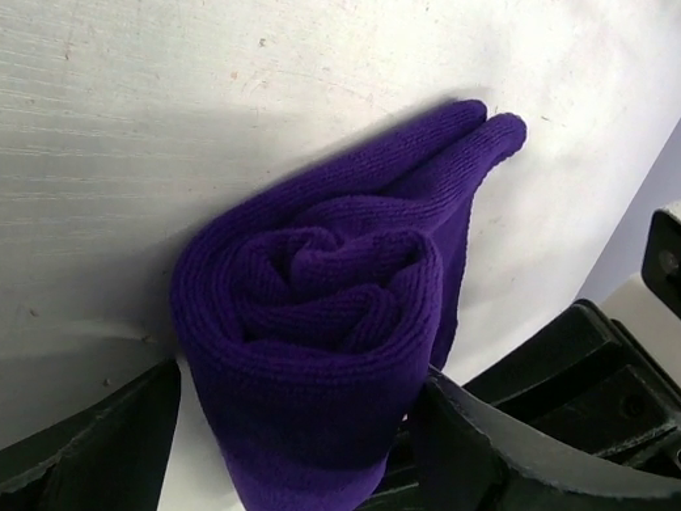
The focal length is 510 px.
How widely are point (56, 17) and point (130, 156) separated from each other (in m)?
0.029

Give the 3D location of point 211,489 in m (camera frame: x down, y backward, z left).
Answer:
(0.095, -0.200, 0.052)

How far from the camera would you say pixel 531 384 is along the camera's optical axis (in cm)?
19.0

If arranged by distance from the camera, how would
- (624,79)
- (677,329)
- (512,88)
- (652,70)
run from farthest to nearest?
(652,70)
(624,79)
(512,88)
(677,329)

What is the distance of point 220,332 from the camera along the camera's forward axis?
0.112 meters

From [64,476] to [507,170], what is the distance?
0.801ft

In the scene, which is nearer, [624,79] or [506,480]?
[506,480]

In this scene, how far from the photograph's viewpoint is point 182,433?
0.168 metres

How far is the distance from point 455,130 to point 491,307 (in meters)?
0.222

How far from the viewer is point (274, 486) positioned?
0.430ft

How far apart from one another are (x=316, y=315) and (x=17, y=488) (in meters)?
0.067

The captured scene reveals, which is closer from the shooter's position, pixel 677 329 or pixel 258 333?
pixel 258 333

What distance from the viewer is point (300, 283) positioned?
12.3 cm

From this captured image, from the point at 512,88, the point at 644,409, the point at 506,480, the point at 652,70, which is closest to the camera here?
the point at 506,480

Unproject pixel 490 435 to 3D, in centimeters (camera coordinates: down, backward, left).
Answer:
(3.2, -8.9, -2.6)

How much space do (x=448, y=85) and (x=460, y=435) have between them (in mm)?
134

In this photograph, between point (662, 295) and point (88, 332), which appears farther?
point (662, 295)

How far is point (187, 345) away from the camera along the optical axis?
0.112 m

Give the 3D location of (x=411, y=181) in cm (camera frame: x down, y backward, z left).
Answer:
(-2.3, -16.4, -2.2)

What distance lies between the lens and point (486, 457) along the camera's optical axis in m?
0.081

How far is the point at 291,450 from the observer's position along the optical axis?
0.388 feet

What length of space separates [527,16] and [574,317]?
0.119 meters

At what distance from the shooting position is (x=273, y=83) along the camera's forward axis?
127mm
